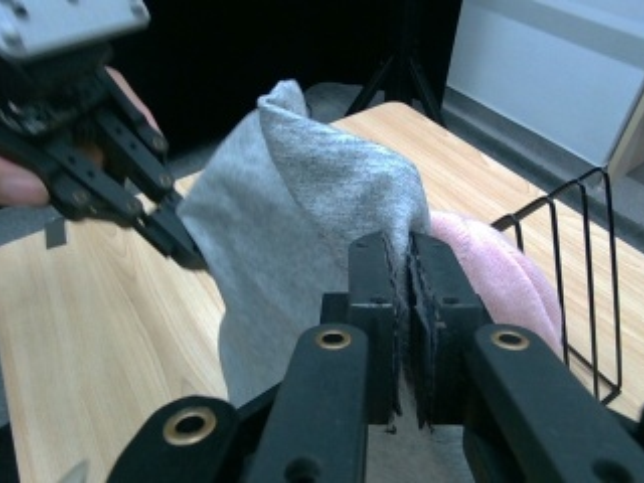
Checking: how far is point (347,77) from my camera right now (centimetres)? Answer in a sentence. The range from the camera to point (347,77) is 185.9 cm.
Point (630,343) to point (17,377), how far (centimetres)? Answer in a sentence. The direct distance between point (630,343) and point (17,377) works out to 55.5 cm.
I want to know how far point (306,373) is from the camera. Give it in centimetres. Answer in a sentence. The z-distance from the camera to point (306,373) is 6.2 cm.
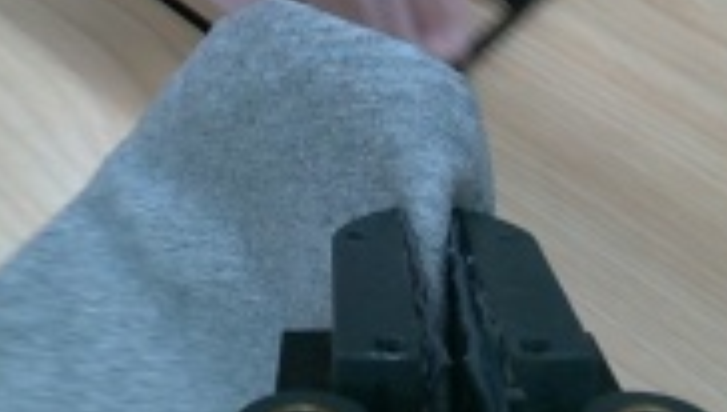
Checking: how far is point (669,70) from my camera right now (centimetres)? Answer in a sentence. The range from the camera to point (669,70) is 23.2 cm.
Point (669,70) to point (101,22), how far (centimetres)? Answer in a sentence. The direct distance between point (669,70) and point (101,22) works out to 16.5 cm.
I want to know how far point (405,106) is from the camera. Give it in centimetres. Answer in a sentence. The z-distance from the camera to point (405,106) is 10.3 cm.
